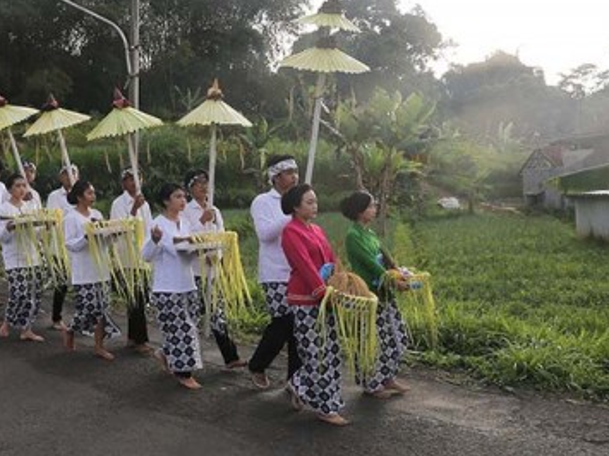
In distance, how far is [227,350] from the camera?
23.5 feet

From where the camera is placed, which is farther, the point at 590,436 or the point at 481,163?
the point at 481,163

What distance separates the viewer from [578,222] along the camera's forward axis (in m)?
16.0

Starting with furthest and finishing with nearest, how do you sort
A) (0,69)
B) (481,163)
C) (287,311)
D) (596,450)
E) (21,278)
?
(0,69) > (481,163) > (21,278) > (287,311) > (596,450)

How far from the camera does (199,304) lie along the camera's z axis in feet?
23.3

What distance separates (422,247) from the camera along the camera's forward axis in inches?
567

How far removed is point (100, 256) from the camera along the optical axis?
23.9 ft

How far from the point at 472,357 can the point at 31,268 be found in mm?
4152

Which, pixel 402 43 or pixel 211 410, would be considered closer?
pixel 211 410

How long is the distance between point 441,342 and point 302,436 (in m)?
2.72

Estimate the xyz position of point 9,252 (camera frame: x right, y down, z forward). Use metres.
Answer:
(-2.86, 0.24, 8.03)

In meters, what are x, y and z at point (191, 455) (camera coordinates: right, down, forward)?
(-0.67, 1.35, 5.03)

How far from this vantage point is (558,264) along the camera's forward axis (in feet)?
40.6

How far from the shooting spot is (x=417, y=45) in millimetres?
38092

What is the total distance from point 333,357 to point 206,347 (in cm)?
254

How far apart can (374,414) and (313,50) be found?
3126 mm

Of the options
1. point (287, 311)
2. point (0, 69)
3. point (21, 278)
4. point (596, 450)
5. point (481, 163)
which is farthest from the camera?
point (0, 69)

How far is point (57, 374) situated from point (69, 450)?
185 cm

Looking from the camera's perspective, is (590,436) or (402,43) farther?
(402,43)

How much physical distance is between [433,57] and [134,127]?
3336 centimetres

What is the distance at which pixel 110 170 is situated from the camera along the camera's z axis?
22309 mm

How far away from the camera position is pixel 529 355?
275 inches

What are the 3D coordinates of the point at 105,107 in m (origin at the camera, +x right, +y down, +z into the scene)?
(-8.32, -5.06, 35.14)
